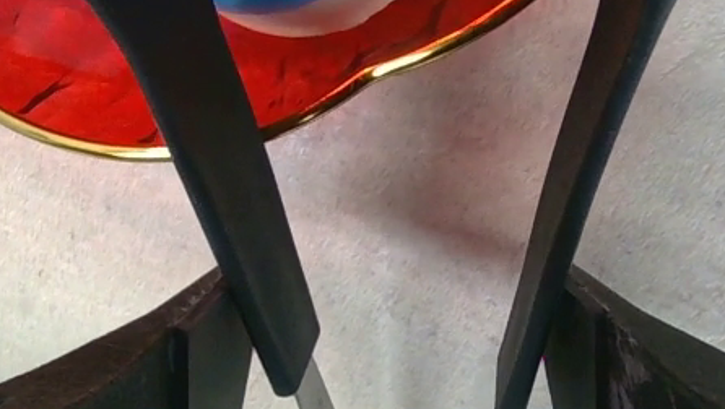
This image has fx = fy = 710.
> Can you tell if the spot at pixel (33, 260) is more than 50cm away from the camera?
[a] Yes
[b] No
[b]
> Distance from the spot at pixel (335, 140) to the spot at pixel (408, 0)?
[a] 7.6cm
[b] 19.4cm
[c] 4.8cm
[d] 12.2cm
[c]
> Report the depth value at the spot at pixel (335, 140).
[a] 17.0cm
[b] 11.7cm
[a]
